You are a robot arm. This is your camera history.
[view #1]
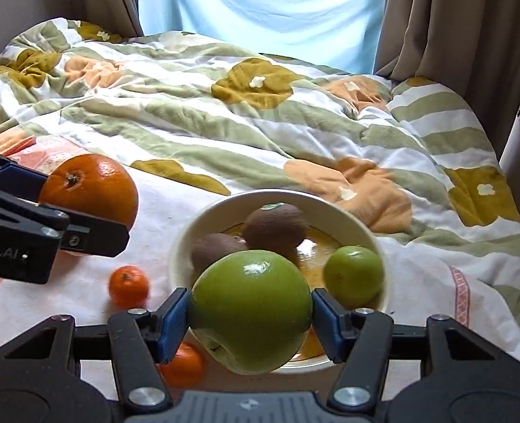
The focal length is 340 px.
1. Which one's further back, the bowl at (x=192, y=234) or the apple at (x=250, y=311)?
the bowl
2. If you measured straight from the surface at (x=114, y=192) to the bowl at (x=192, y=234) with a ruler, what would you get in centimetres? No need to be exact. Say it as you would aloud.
sixteen centimetres
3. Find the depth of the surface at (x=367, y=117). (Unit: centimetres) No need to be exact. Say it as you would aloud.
ninety-five centimetres
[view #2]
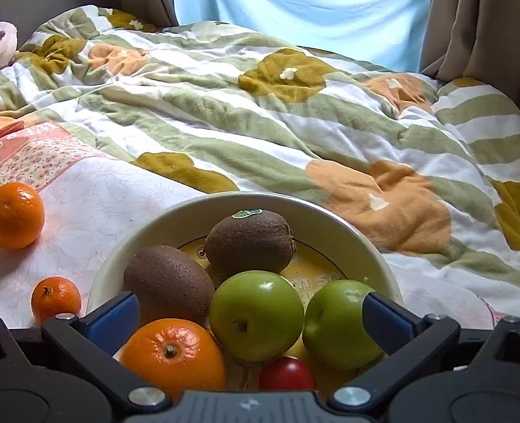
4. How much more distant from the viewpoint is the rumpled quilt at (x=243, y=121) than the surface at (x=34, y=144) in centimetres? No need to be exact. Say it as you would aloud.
thirty-seven centimetres
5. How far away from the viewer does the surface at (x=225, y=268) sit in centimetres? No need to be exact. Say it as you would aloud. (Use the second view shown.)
twenty-four centimetres
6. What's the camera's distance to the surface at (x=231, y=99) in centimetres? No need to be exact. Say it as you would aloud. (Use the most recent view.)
eighty-three centimetres
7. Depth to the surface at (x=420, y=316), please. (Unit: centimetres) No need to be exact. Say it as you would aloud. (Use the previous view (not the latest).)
thirty-one centimetres
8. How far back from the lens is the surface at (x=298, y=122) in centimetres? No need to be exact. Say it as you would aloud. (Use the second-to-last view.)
eighty-five centimetres
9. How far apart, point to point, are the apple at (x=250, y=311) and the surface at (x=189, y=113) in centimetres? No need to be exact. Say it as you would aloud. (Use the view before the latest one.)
eighty-three centimetres
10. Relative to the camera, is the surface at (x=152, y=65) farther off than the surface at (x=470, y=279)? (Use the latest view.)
yes
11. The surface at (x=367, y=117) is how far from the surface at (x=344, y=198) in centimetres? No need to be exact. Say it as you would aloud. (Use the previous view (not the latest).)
thirty-eight centimetres
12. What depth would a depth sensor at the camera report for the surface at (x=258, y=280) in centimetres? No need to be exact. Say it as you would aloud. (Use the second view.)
nineteen centimetres
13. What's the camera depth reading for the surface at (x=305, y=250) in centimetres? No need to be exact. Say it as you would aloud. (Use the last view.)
twenty-seven centimetres
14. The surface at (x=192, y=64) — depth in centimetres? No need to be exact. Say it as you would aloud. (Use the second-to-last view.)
one hundred thirteen centimetres
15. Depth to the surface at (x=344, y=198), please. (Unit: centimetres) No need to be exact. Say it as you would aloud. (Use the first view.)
seventy centimetres
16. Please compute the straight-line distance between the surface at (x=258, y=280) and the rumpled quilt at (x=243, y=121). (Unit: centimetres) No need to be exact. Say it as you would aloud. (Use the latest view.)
sixty-two centimetres
